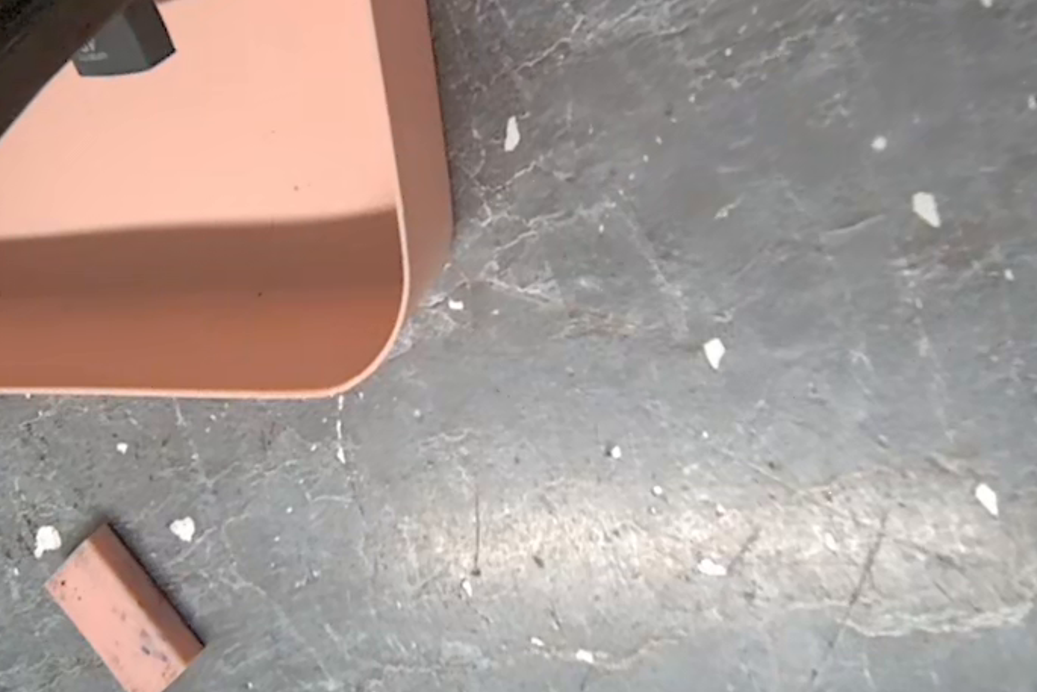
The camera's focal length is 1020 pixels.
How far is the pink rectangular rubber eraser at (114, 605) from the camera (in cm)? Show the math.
Real size ≈ 4.4 cm
Opposite edges: (74, 553), (173, 681)
Size in the image = sqrt((173 - 74)^2 + (681 - 553)^2) = 162 px
Distance = focal length * real size / size in the image = 1020 * 4.4 / 162 = 27.7 cm
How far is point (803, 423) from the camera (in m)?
0.218
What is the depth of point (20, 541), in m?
0.310
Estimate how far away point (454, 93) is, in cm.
23.0
